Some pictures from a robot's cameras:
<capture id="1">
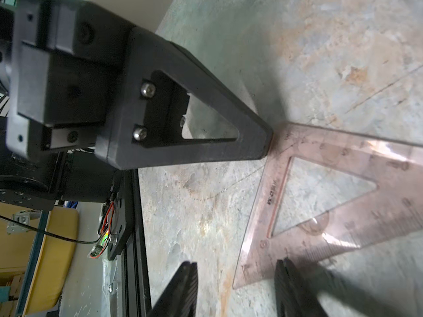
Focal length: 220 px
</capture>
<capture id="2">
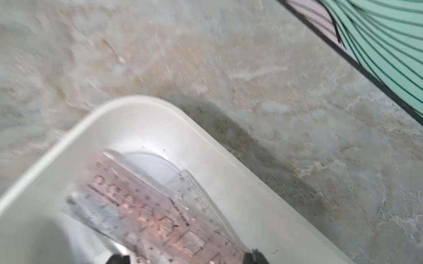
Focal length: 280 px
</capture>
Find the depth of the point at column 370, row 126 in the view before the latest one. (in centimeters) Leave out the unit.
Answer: 7.6
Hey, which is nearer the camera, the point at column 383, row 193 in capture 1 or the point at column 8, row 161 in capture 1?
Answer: point at column 383, row 193 in capture 1
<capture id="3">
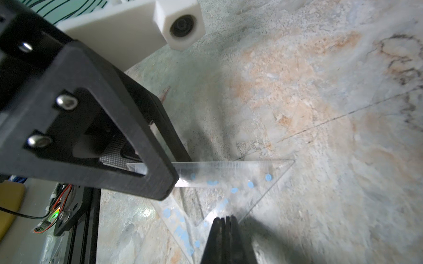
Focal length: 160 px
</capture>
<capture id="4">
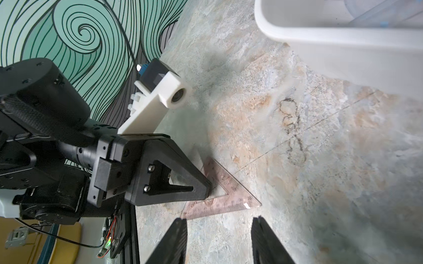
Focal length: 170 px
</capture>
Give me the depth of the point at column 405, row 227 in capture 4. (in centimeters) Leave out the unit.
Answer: 7.7
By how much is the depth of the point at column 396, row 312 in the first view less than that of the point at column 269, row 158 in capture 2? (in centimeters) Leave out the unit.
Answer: 22.8
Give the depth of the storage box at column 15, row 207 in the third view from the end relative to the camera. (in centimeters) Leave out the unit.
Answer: 17.1
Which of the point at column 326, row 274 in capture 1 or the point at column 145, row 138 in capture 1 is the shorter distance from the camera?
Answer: point at column 326, row 274 in capture 1
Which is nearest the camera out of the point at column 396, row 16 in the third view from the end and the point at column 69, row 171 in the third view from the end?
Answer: point at column 69, row 171 in the third view from the end
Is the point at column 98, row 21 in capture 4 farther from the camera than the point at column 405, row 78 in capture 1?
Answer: Yes.
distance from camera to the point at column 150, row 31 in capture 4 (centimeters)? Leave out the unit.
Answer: 52.7
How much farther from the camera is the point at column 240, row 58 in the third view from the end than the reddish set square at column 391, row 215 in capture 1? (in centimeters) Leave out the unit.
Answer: 25.1
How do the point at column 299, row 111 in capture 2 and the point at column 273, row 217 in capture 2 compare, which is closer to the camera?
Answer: point at column 273, row 217 in capture 2
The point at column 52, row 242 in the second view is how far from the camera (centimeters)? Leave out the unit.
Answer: 20.7
